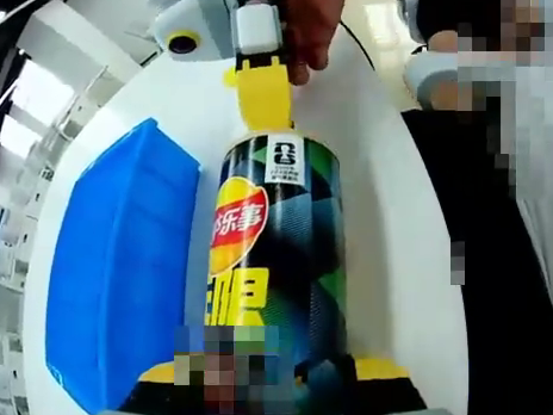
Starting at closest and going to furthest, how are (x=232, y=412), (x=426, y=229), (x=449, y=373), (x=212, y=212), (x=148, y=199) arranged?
(x=232, y=412), (x=449, y=373), (x=426, y=229), (x=148, y=199), (x=212, y=212)

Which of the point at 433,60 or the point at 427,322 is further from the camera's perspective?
the point at 433,60

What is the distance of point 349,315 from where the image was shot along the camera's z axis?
5.03 inches

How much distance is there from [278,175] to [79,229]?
25.8cm

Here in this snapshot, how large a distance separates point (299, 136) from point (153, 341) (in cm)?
15.0

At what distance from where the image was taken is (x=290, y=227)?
0.318ft

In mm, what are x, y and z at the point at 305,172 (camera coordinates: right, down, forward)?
(13, -16, 110)

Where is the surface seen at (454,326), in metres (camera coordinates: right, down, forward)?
(0.097, 0.060, 0.098)

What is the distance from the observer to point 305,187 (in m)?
0.106

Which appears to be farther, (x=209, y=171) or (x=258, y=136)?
(x=209, y=171)

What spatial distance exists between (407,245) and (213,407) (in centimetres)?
12.7

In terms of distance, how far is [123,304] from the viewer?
4.64 inches

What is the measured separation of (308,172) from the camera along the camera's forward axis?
11.0 centimetres

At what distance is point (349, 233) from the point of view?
149mm

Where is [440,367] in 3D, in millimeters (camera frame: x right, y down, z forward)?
(89, 81, 92)

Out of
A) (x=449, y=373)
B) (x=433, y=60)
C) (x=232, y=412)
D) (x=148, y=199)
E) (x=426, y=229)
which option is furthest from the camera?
(x=433, y=60)

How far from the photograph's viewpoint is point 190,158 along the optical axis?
0.218 meters

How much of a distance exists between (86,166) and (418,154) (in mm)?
659

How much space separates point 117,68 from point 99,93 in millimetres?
719

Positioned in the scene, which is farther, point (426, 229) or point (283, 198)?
point (426, 229)

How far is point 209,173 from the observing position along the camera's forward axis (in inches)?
9.06

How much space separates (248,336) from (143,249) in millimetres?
105

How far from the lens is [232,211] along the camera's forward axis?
10.4 cm
